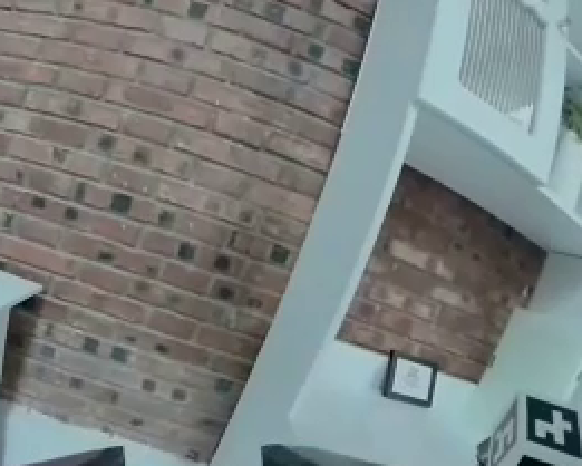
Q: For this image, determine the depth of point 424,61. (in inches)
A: 19.5 in
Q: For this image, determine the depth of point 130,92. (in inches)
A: 26.3 in
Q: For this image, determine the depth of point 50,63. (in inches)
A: 23.9 in
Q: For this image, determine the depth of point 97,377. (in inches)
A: 27.3 in
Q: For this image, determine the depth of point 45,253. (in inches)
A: 25.0 in
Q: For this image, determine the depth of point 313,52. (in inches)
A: 30.5 in
